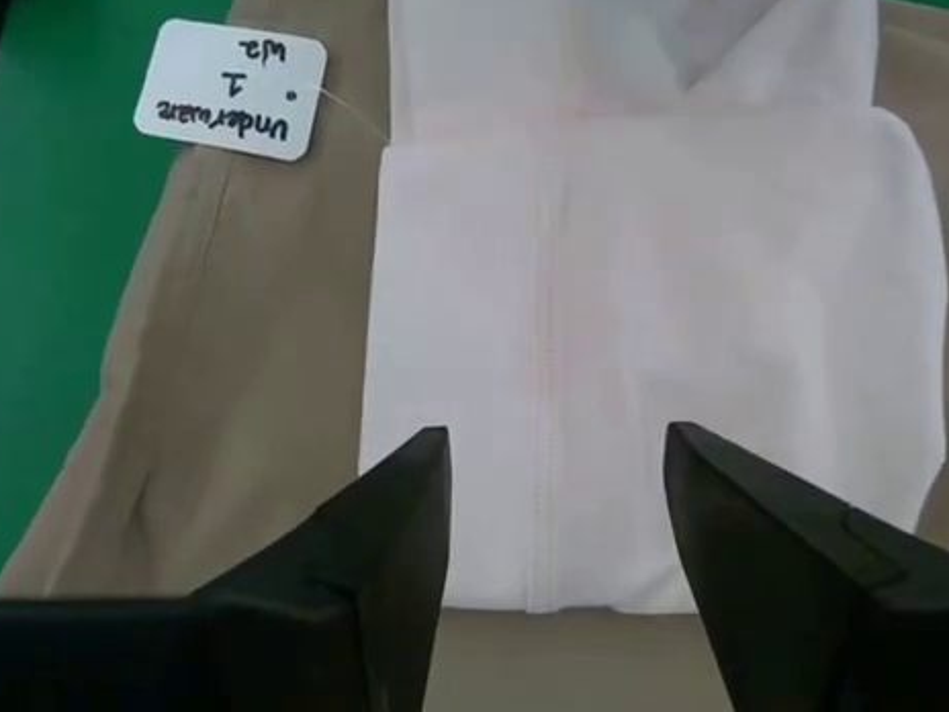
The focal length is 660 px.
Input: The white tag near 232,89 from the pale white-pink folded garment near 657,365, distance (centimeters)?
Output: 14.0 cm.
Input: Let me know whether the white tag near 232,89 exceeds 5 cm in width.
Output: No.
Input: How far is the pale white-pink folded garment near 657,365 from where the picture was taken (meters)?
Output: 0.162 m.
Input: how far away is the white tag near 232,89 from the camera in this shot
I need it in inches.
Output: 7.3 in.
